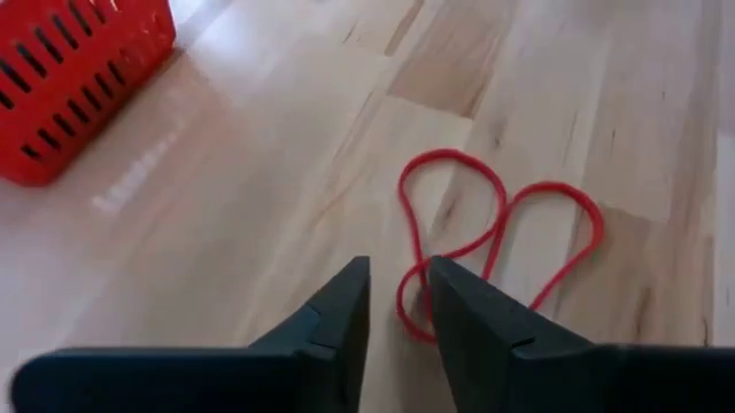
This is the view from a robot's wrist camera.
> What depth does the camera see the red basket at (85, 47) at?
127 millimetres
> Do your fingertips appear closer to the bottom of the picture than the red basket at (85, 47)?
yes
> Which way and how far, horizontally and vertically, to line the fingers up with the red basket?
109 millimetres to the left, then 65 millimetres up
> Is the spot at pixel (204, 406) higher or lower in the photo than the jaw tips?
lower
